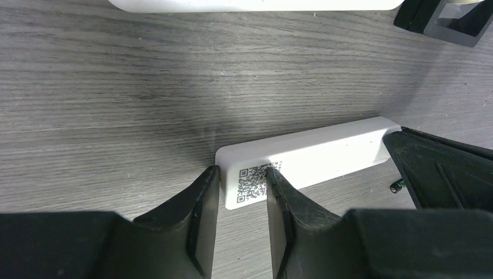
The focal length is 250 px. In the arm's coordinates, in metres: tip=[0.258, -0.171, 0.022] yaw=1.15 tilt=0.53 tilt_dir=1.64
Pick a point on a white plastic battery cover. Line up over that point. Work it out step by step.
White plastic battery cover: pixel (315, 155)
Spot straight below the gripper: (241, 170)
Gap right in the image: about 0.047 m
Gap up in the image: about 0.002 m
Image right, in the arm's axes = (cos(yaw), sin(yaw)) = (cos(1.15), sin(1.15)) = (0.408, 0.913)
Image up, in the arm's axes = (-sin(yaw), cos(yaw)) = (-0.913, 0.408)
Move = gap right * image right + gap up * image up = 0.047 * (0.408, 0.913) + 0.002 * (-0.913, 0.408) = (0.017, 0.044) m
New position = tip + move = (0.258, -0.171) + (0.017, 0.044) = (0.275, -0.127) m
Distance to move = sqrt(0.017^2 + 0.044^2) = 0.047 m
Lined up already (within 0.02 m)? 0.047 >= 0.02, so no
